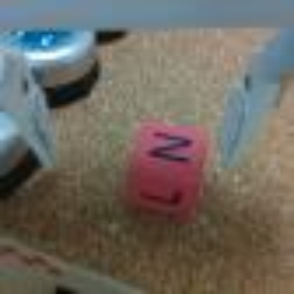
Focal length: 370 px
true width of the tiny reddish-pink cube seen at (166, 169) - 3 cm
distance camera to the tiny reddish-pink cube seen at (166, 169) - 17 cm
